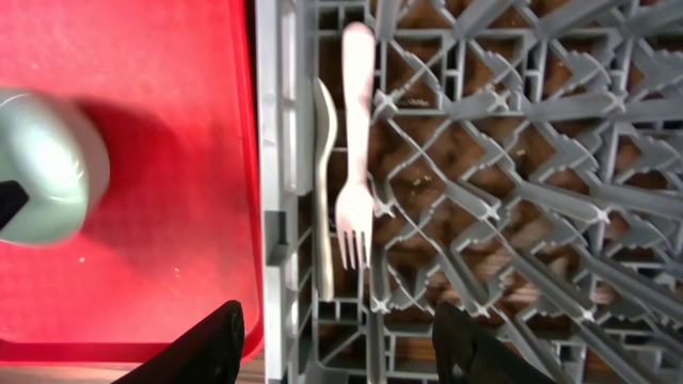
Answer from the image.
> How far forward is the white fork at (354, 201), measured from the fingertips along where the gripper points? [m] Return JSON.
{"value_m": 0.130}
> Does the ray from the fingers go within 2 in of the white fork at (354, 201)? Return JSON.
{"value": true}
